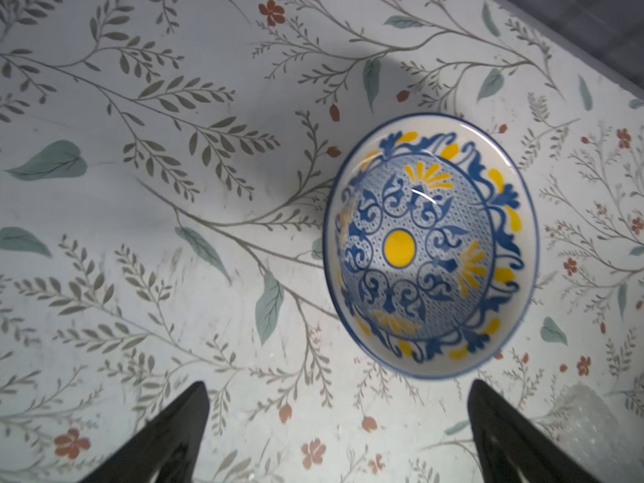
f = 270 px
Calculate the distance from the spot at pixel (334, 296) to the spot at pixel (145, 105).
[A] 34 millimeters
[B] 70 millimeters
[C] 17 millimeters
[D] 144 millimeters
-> [D]
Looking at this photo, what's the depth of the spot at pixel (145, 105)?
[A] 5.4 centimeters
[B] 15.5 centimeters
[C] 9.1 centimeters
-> [B]
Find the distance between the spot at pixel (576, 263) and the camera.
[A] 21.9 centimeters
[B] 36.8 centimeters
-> [A]
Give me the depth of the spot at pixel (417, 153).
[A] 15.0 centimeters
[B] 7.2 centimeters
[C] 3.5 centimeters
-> [A]
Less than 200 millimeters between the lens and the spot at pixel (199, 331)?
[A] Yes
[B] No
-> [A]
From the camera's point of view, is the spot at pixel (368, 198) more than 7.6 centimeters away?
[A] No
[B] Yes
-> [B]
